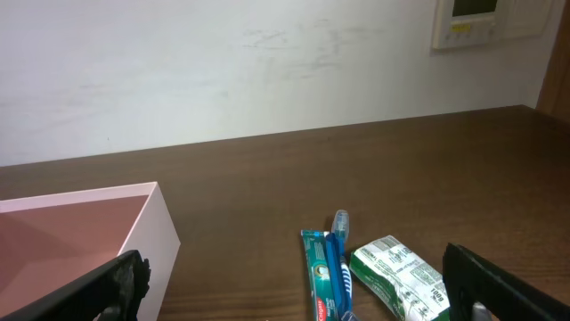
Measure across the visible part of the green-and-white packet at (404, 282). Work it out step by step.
True size ≈ 5.1 cm
Opposite edges: (385, 302), (425, 262)
Apparent size = sqrt((425 - 385)^2 + (302 - 262)^2) = 57 px
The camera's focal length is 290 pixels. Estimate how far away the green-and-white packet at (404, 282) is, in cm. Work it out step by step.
Depth = focal length * true size / apparent size = 290 * 5.1 / 57 = 25.9 cm
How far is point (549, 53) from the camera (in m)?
0.584
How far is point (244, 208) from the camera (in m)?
0.410
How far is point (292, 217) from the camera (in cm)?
38.2
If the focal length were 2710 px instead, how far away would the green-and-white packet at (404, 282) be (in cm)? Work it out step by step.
Depth = focal length * true size / apparent size = 2710 * 5.1 / 57 = 242.5 cm
